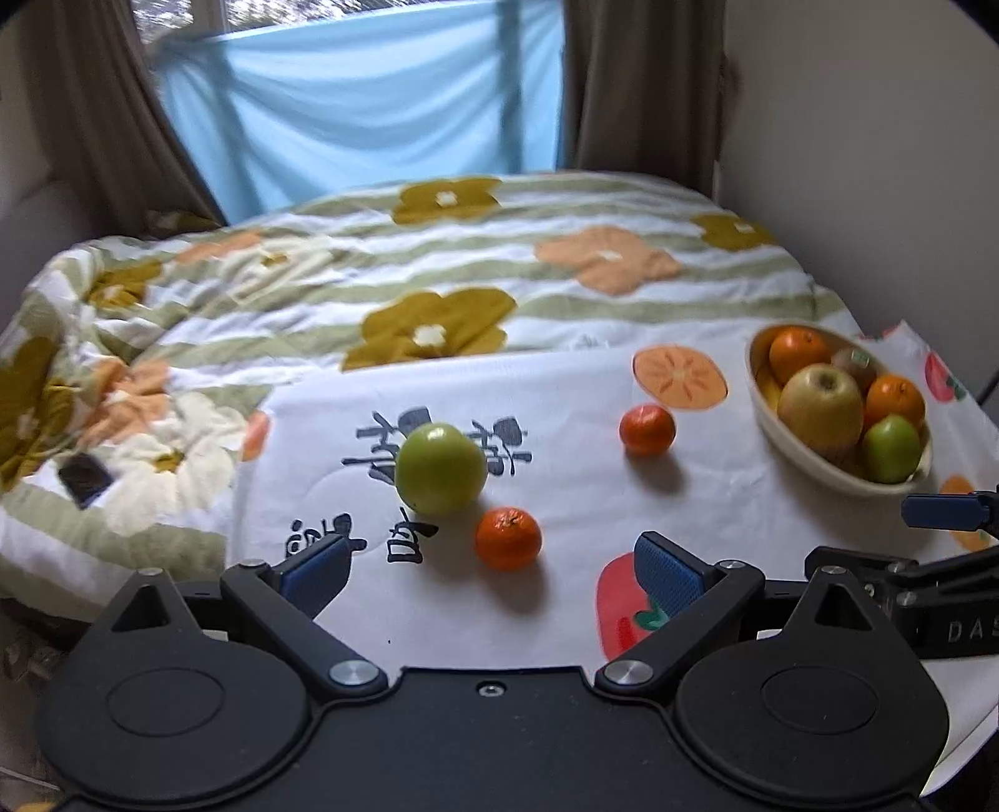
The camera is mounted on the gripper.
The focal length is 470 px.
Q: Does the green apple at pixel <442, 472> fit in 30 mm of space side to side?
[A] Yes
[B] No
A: B
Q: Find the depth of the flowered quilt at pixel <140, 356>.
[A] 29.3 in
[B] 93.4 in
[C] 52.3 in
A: A
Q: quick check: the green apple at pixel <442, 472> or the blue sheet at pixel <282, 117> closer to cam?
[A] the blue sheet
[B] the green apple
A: B
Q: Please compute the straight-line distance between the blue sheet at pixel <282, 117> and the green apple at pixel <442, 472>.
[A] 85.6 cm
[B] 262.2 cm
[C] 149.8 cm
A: C
